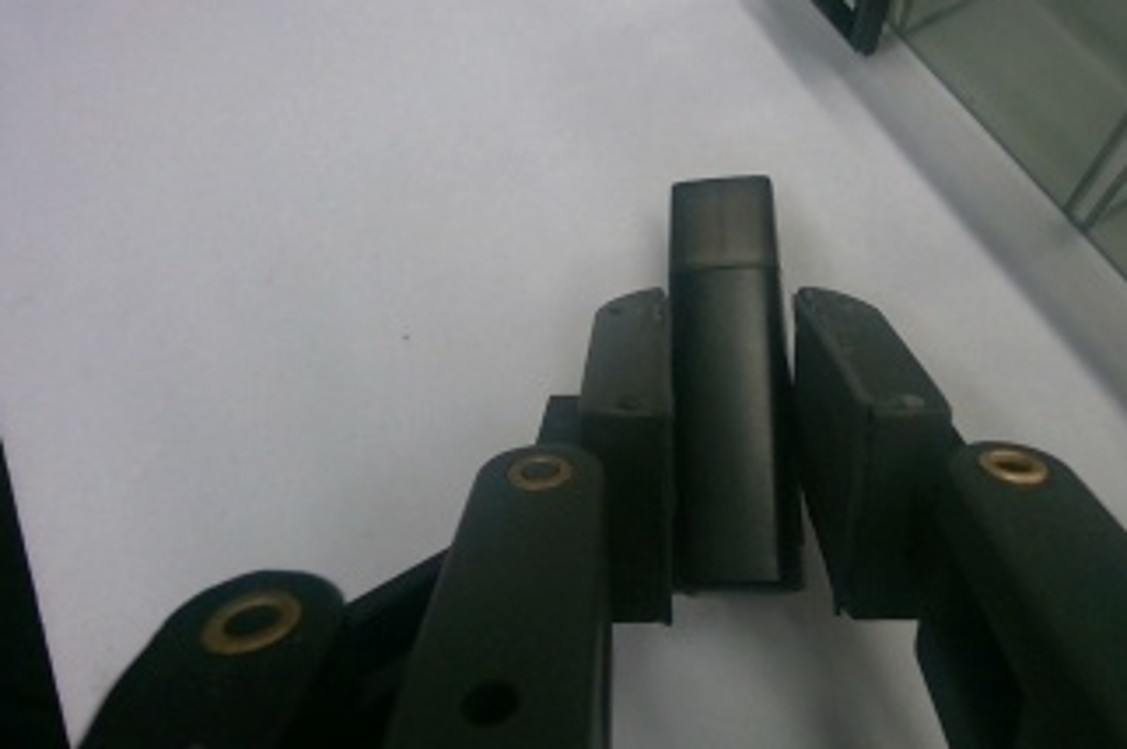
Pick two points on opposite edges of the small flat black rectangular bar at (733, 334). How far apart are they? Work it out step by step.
Physical size ≈ 5.6 cm
Opposite edges: (731, 180), (737, 589)
Size in pixels = sqrt((737 - 731)^2 + (589 - 180)^2) = 409 px
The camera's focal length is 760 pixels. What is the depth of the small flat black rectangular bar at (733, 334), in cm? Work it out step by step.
Depth = focal length * physical size / size in pixels = 760 * 5.6 / 409 = 10.4 cm
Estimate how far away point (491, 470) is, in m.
0.074
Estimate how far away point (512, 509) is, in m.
0.068
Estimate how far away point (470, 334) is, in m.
0.128
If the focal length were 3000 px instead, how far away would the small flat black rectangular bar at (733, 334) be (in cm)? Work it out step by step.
Depth = focal length * physical size / size in pixels = 3000 * 5.6 / 409 = 41.1 cm
